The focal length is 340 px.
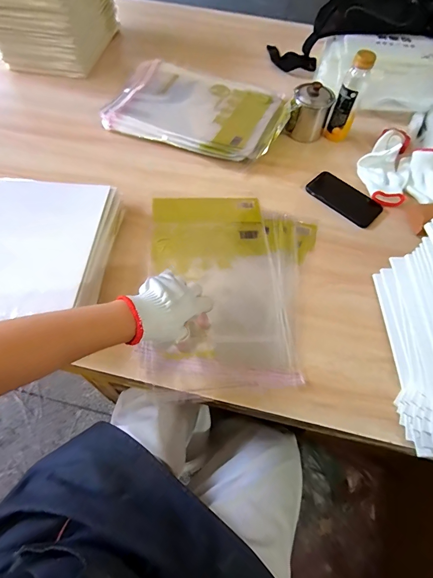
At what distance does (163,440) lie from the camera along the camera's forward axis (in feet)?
1.801

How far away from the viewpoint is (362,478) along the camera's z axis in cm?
112.9

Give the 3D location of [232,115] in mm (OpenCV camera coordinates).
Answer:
(36, -388, 760)

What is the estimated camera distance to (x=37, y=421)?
3.880 ft

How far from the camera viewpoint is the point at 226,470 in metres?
0.579

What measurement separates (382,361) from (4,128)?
2.976 feet

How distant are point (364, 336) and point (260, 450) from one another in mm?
266

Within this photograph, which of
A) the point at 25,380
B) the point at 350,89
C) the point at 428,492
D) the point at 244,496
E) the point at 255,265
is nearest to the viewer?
the point at 25,380

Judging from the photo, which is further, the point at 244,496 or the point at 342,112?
the point at 342,112

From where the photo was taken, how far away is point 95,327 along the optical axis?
384 mm

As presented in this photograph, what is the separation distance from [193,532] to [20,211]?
22.31 inches

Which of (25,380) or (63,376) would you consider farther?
(63,376)

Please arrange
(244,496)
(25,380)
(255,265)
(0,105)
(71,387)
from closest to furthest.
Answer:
(25,380)
(244,496)
(255,265)
(0,105)
(71,387)

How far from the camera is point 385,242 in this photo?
0.649 m

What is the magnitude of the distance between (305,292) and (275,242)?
11.2cm

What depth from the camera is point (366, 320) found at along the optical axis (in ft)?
1.845

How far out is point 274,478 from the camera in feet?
1.804

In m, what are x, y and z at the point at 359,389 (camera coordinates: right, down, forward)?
(0.214, 0.150, 0.508)

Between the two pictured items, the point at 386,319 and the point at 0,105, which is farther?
the point at 0,105

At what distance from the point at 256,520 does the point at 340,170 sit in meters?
0.678

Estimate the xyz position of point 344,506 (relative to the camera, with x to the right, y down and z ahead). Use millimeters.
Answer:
(405, 689, 1078)

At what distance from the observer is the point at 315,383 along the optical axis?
1.673 feet

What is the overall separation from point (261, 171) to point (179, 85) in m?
0.301
